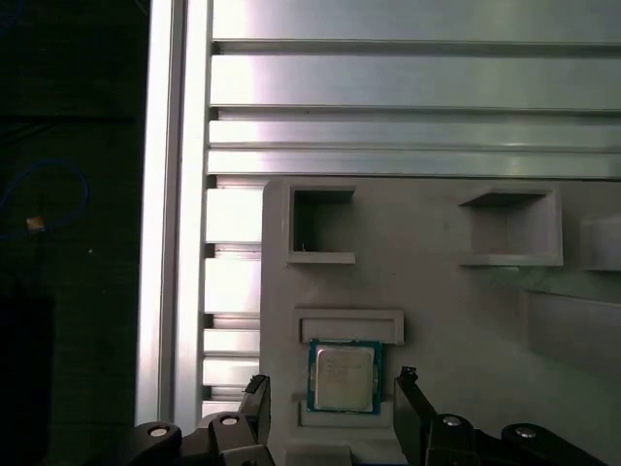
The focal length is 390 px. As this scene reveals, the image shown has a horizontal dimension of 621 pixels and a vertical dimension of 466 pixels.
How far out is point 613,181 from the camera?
22.2 centimetres

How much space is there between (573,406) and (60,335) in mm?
1226

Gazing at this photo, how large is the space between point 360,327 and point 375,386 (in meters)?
0.03

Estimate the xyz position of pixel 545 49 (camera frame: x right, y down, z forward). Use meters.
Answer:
(0.141, -0.112, 0.226)

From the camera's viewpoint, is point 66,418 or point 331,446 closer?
point 331,446

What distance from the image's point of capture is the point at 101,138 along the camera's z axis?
1113 mm

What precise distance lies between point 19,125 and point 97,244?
37.4cm

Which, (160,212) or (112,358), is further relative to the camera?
(112,358)

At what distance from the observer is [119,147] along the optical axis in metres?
1.11

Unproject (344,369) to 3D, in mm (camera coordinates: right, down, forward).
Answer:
(18, 66, 194)

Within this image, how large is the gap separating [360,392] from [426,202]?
4.22 inches

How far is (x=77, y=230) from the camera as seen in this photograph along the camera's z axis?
1097 mm

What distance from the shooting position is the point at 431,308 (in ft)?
0.69

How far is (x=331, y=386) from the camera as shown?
0.19 meters

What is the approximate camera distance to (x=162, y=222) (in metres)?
0.22

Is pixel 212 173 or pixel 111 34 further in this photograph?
pixel 111 34

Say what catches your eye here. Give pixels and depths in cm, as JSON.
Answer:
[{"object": "small flat square silver-grey cpu", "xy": [343, 378], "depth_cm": 19.4}]

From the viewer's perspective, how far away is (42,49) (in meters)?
1.13
